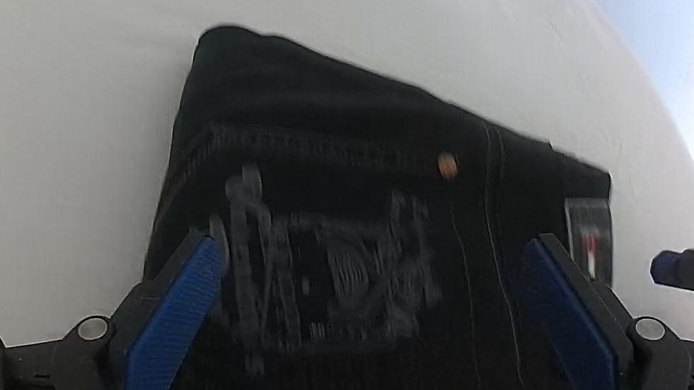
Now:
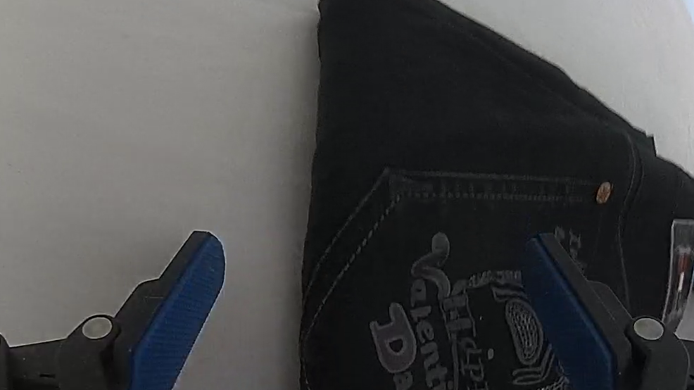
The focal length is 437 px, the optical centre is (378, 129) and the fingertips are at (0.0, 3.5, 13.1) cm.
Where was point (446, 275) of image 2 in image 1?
[269, 212]
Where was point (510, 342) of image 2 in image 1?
[330, 283]
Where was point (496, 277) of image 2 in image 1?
[319, 220]
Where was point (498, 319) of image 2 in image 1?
[320, 260]
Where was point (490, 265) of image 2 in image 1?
[312, 208]
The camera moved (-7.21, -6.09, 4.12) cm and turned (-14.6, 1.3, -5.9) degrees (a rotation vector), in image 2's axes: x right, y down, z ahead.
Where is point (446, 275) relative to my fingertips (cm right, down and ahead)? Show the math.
In image 1: (269, 212)
Lens distortion: small
Without the rotation = (269, 212) rotated by (14.6, -1.3, 5.9) degrees = (258, 88)
Shift in x = 258 - 446 = -188 px
Pixels from centre = 258 - 378 = -120 px
Depth = (focal length * move right - pixels from centre * move ahead) / shift = (437 * (-7.21) - (-120) * 4.12) / (-188) = (-3150.77 - (-494.4)) / (-188) = -2656.37 / (-188) = 14.1 cm
Right of the camera: about 2.3 cm
Down from the camera: about 5.0 cm
Offset = (right, down, depth) - fingertips = (2.3, 5.0, 14.1) - (0.0, 3.5, 13.1) = (2.3, 1.5, 1.0) cm
Between the fingers? maybe
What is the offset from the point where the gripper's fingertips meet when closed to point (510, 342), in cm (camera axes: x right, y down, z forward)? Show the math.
In image 1: (330, 283)
Lens distortion: too large to triangulate
Estimated depth: about 13.6 cm
Right of the camera: about 4.6 cm
Down from the camera: about 7.5 cm
Offset = (right, down, depth) - fingertips = (4.6, 7.5, 13.6) - (0.0, 3.5, 13.1) = (4.6, 4.0, 0.5) cm
Between the fingers? no
